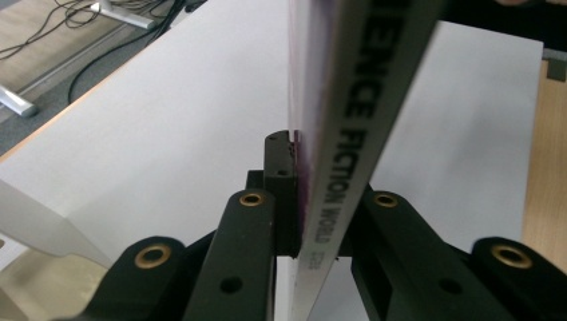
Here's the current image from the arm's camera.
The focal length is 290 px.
Input: Looking at this photo, is the surface at column 440, row 225 or the surface at column 118, row 76 farther from where the picture was taken?
Output: The surface at column 118, row 76
Input: Depth-wise, how much farther is the surface at column 459, row 104 than the surface at column 230, row 261?
Output: 27.4 cm
Input: Could you estimate how far the surface at column 203, row 71 is from the camera?
Output: 39.1 cm
